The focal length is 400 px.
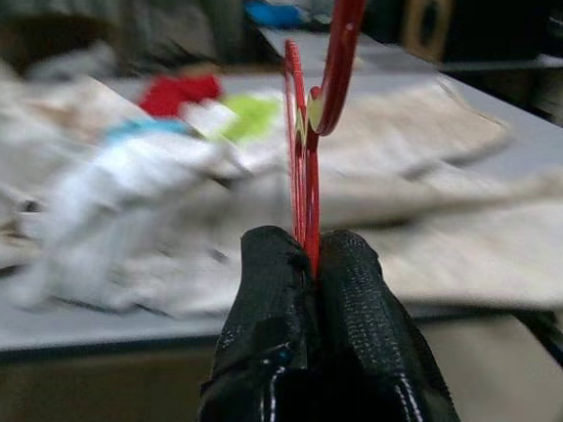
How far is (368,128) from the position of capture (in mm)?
485

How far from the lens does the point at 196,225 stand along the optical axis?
0.285 m

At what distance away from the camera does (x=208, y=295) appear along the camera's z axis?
0.248 m

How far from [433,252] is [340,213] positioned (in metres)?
0.072

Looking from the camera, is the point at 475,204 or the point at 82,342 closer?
the point at 82,342

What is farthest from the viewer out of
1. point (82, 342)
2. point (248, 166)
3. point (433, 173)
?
point (433, 173)

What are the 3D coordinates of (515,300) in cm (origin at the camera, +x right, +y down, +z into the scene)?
(15.0, 5.7, 25.0)

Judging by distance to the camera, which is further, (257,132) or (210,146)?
(257,132)

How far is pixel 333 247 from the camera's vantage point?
0.268 ft

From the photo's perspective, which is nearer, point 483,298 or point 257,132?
point 483,298

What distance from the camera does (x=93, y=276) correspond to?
0.239m

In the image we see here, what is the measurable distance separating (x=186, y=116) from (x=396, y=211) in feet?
1.001

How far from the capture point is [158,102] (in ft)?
1.679

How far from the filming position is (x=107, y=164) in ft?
0.821

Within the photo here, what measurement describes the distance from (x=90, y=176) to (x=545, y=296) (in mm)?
304

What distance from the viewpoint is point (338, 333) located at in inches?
2.40

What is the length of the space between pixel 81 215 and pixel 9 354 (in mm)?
87

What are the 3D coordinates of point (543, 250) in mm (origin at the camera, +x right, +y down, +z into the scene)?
(191, 29, 284)

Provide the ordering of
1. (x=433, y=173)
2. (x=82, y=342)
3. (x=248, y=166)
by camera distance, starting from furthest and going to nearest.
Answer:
(x=433, y=173)
(x=248, y=166)
(x=82, y=342)

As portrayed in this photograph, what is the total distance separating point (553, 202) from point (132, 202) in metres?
0.323

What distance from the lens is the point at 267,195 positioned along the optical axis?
28.8 centimetres

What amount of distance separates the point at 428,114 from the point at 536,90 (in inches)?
25.83

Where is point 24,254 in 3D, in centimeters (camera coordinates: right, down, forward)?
(-16.5, 2.8, 24.9)
